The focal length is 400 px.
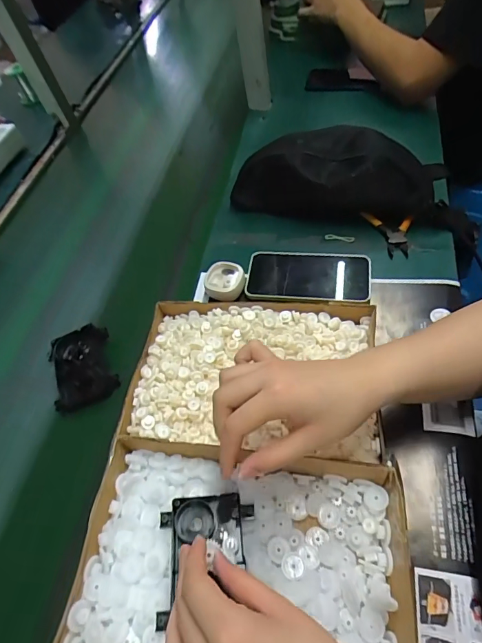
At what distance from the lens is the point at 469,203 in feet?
2.948

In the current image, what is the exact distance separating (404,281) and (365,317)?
0.334ft

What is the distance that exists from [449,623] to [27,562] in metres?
0.689

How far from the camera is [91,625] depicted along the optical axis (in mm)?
323

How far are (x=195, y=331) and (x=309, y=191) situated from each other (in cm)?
25.7

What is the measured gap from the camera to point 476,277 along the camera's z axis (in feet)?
3.285

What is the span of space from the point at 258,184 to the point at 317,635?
50.2cm

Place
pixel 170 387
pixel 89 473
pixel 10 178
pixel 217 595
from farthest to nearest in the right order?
pixel 89 473, pixel 10 178, pixel 170 387, pixel 217 595

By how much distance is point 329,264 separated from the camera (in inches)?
20.59

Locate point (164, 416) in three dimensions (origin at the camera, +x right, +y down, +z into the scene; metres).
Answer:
(-0.079, 0.099, 0.409)

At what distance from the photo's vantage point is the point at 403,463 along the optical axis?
393 millimetres

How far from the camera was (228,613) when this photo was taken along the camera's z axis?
22.3 centimetres

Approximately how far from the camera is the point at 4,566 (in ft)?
2.225

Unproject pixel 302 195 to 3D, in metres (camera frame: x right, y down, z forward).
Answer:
(0.086, -0.177, 0.553)

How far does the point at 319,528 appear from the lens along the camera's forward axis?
36.2cm

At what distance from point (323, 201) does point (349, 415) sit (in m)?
0.348

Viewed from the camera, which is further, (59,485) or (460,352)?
(59,485)

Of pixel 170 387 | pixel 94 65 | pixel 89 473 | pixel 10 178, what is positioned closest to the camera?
pixel 170 387

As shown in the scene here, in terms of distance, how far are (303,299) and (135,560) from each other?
0.328 meters

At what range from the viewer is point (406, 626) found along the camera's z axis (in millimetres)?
296

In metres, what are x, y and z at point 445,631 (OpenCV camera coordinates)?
(0.162, 0.246, 0.313)

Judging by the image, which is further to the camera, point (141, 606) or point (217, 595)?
point (141, 606)

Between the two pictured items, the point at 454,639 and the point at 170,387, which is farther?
the point at 170,387
